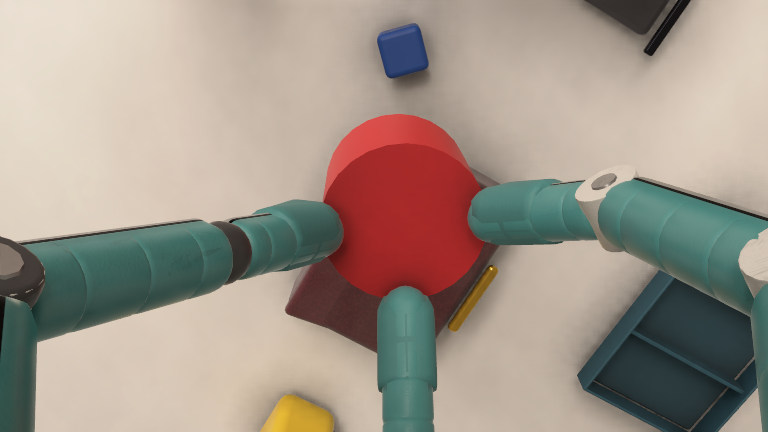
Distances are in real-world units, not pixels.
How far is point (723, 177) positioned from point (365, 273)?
507mm

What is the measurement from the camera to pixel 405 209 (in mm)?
176

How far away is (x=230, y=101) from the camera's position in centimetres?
57.3

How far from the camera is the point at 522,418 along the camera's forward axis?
676 millimetres

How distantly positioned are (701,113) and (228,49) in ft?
1.307

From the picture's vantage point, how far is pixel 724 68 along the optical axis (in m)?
0.557

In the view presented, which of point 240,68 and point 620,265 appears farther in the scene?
point 620,265

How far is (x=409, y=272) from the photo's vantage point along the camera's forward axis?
182mm

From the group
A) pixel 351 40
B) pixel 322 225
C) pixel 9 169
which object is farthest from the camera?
pixel 9 169

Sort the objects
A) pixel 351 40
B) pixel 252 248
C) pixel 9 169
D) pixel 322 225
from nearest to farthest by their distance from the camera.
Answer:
pixel 252 248, pixel 322 225, pixel 351 40, pixel 9 169

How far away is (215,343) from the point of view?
2.141ft

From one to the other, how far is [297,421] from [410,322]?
49.3 cm

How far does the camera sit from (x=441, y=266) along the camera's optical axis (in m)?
0.182

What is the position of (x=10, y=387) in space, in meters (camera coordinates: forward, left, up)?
(0.072, 0.040, -0.018)

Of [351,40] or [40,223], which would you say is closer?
[351,40]

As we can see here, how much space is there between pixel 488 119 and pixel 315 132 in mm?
148

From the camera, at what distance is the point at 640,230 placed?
0.117 m

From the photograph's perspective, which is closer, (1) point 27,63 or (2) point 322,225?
(2) point 322,225

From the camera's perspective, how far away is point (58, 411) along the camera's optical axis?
682mm

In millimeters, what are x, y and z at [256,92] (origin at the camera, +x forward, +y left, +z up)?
(570, 107, 104)

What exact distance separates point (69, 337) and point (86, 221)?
0.407ft

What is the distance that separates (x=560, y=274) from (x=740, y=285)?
0.543m

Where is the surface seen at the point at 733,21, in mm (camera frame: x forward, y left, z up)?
(545, -281, 156)
